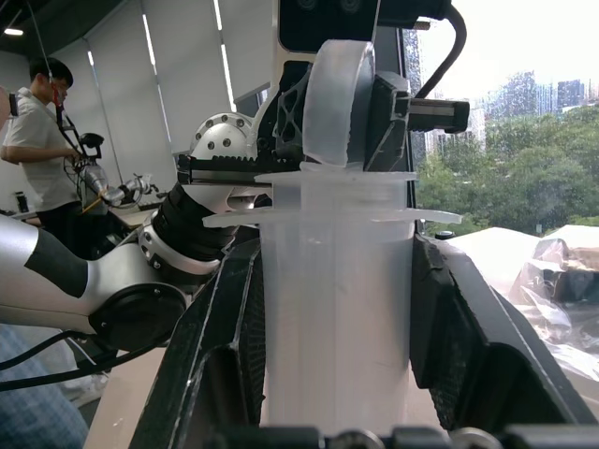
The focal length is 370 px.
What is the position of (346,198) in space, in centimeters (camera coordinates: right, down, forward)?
(1.1, -0.5, 7.6)

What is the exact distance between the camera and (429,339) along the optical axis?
0.235ft

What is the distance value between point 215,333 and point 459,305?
0.043m

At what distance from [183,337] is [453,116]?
0.121 m

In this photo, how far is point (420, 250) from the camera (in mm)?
80

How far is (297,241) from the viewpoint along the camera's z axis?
0.078 meters

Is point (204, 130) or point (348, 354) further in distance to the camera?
point (204, 130)

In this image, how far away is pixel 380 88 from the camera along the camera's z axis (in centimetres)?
7.8

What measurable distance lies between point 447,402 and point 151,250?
0.228 metres

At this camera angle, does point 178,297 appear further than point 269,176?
Yes

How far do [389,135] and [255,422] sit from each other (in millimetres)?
63

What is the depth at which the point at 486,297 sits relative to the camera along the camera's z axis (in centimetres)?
6.5

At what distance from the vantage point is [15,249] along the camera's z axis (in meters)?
0.242

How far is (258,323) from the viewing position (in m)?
0.078

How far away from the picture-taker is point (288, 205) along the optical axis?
8.1 cm

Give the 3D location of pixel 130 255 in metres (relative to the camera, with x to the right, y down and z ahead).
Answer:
(-0.121, 0.024, 0.272)

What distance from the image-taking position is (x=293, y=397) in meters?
0.085

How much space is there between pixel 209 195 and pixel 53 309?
0.139 meters

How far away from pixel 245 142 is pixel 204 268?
9.5 centimetres

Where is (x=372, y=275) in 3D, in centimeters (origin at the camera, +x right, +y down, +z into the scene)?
(1.7, 1.1, 7.9)
